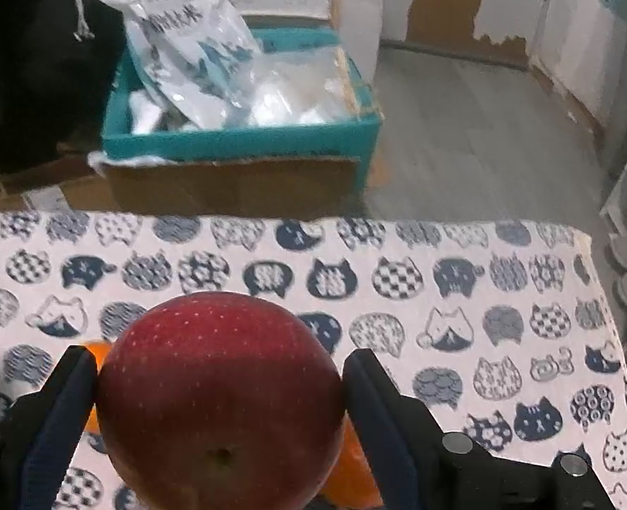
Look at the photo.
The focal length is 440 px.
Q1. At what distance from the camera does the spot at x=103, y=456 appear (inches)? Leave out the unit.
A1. 9.6

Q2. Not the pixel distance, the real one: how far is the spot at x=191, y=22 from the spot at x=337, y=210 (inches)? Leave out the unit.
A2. 13.5

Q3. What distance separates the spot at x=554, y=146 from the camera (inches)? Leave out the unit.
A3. 48.5

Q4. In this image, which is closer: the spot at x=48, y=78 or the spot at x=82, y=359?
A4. spot at x=82, y=359

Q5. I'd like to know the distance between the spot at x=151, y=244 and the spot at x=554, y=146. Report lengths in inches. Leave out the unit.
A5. 52.5

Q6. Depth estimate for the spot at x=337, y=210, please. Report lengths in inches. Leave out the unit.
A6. 24.6

